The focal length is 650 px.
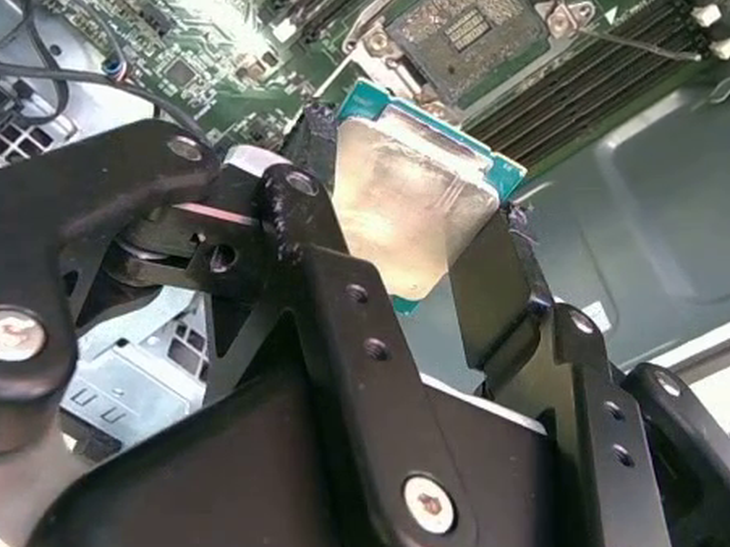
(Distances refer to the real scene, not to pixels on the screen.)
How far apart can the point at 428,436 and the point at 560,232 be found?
0.26 meters

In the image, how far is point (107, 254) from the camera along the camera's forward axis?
99mm

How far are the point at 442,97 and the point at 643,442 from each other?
9.70 inches

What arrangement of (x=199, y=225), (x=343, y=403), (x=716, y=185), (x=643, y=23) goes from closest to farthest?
(x=343, y=403)
(x=199, y=225)
(x=716, y=185)
(x=643, y=23)

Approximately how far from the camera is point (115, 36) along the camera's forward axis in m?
0.30

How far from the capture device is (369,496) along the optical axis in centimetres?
6.2

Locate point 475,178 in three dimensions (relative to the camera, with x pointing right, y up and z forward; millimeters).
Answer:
(25, 21, 144)

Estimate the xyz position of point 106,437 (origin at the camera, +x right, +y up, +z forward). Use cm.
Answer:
(-14.4, -9.1, 36.2)

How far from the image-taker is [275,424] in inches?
2.80

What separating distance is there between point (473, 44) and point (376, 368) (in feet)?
0.84

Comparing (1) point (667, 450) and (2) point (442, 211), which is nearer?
(1) point (667, 450)

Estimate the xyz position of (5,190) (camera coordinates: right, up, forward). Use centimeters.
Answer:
(-4.3, 1.0, 7.6)

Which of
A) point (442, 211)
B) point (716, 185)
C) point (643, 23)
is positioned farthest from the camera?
point (643, 23)

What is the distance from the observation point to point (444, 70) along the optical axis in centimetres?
30.4

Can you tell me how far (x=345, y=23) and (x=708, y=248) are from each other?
0.18 metres

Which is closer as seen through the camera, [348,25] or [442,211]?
[442,211]

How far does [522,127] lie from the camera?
323 millimetres

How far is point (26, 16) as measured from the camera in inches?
11.43

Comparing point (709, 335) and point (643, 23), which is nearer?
point (709, 335)

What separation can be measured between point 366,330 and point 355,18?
0.24 metres

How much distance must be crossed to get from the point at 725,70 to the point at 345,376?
303mm

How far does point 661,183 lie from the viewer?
285mm

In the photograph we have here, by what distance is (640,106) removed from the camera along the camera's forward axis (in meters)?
0.32
